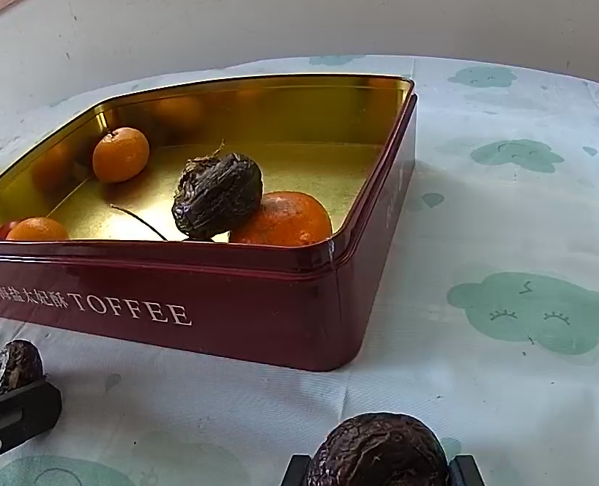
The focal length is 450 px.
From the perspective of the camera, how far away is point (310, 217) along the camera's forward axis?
0.174 m

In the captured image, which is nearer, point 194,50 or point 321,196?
point 321,196

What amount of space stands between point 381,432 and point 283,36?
0.614 meters

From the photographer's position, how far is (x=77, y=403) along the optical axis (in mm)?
153

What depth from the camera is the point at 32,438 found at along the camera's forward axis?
0.135 m

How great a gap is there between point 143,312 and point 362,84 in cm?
18.2

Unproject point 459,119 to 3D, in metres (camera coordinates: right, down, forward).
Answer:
(0.114, -0.098, 0.317)

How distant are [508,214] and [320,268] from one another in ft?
0.433

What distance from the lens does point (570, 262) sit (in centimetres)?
17.7

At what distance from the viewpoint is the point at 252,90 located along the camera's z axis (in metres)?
0.289

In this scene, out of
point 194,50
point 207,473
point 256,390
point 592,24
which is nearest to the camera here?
point 207,473

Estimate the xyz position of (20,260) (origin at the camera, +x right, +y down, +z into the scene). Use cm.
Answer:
(-11.9, 0.0, 16.6)

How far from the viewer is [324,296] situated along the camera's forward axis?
0.131m

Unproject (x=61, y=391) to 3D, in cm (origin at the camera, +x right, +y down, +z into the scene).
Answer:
(-10.0, 5.3, 15.9)

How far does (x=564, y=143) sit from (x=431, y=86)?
143 mm

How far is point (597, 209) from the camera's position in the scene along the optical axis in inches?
8.32

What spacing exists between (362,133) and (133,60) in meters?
0.570

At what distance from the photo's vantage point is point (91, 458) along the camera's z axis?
0.436 ft

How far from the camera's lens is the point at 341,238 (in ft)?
0.414

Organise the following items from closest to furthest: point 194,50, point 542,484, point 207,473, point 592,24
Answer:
point 542,484, point 207,473, point 592,24, point 194,50

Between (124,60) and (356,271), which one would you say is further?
(124,60)

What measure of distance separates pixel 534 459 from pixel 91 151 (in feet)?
1.131

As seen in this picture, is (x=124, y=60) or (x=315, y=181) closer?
(x=315, y=181)
